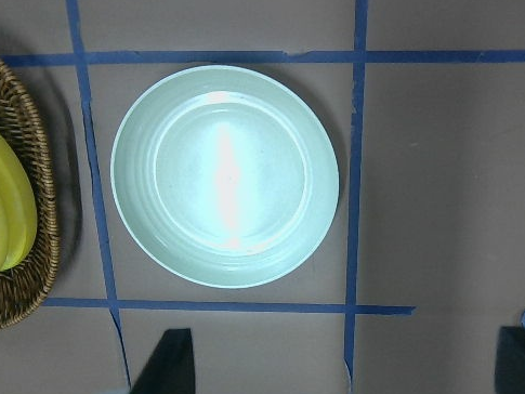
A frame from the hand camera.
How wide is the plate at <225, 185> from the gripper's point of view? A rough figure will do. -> Maybe 20 cm.
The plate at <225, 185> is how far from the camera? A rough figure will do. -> Estimated at 45 cm.
